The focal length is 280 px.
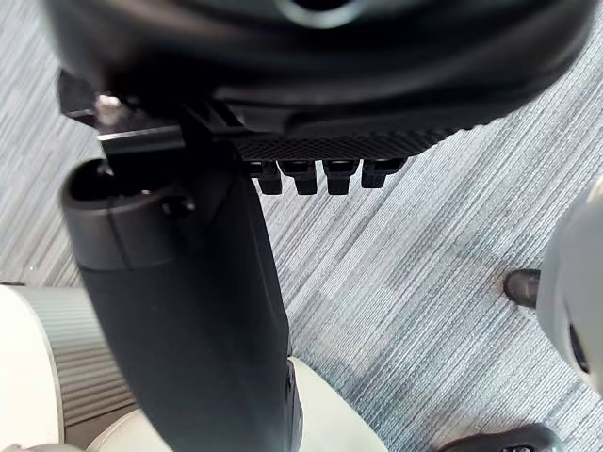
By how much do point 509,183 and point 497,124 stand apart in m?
0.129

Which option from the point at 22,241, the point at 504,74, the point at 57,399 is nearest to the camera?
the point at 504,74

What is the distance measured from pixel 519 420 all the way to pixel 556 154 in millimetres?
493

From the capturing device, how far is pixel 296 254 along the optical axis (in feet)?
2.314

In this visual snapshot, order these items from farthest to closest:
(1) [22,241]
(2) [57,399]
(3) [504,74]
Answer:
(1) [22,241] > (2) [57,399] > (3) [504,74]

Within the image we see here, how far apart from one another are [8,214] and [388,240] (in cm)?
168.4

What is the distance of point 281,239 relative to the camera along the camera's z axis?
2.387ft

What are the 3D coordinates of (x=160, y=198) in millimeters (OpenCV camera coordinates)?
(-24, -5, 46)

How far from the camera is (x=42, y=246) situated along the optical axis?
3.655ft

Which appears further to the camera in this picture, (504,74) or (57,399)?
(57,399)

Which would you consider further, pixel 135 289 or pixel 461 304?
pixel 461 304

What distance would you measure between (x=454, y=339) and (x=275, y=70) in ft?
2.060

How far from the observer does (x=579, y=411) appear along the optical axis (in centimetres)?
46.8

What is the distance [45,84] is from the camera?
138.2 cm

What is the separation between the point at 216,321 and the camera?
54 mm

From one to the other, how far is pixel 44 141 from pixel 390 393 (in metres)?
1.691

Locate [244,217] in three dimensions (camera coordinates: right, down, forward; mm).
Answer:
(-14, -3, 61)

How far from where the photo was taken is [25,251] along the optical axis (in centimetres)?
115.2

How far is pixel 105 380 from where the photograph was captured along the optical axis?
0.604m

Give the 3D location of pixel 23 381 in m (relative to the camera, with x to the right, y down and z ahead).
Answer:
(-0.567, 0.300, 0.546)

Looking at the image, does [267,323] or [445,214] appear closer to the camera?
[267,323]

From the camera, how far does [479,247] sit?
56.5cm

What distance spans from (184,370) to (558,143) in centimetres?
73.2
